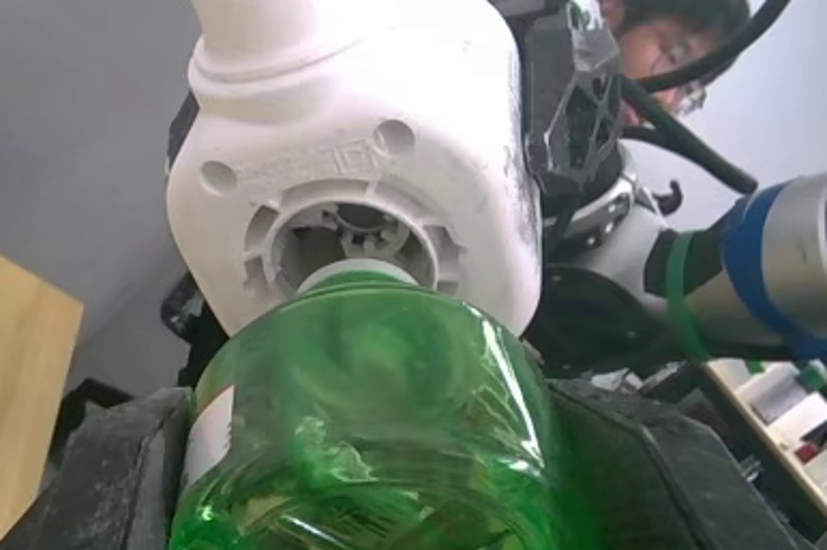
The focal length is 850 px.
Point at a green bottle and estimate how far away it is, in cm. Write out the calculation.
Location: (388, 544)
Edges: (183, 495), (570, 495)
Span in the image = 570 - 183 = 387 px
Real span ~ 3.6 cm
Distance from the camera = focal length * real span / span in the image = 850 * 3.6 / 387 = 7.9 cm
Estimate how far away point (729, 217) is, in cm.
30.6
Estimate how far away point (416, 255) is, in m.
0.117
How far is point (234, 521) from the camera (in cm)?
7.9
